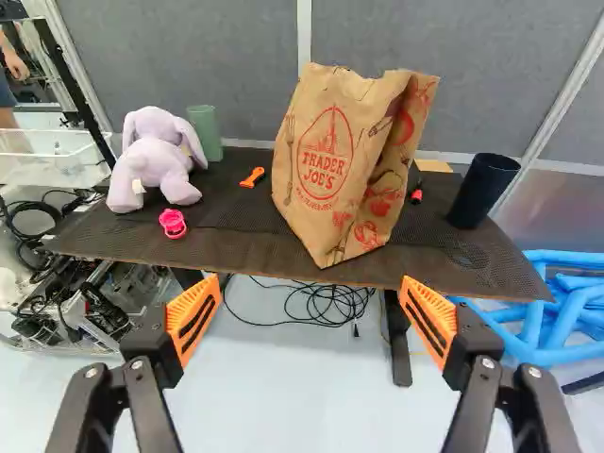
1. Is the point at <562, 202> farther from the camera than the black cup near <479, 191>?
Yes.
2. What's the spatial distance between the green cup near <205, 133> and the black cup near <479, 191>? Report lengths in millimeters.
800 mm.
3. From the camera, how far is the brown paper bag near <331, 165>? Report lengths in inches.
17.7 in.
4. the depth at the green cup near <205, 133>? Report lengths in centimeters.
73.8 cm.
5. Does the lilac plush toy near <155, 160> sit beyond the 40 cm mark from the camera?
Yes.
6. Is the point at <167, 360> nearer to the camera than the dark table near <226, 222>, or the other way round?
The point at <167, 360>.
